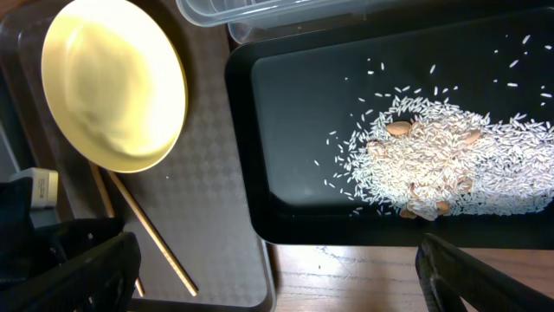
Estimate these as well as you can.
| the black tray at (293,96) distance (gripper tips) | 8 inches |
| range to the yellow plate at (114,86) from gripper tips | 12 inches |
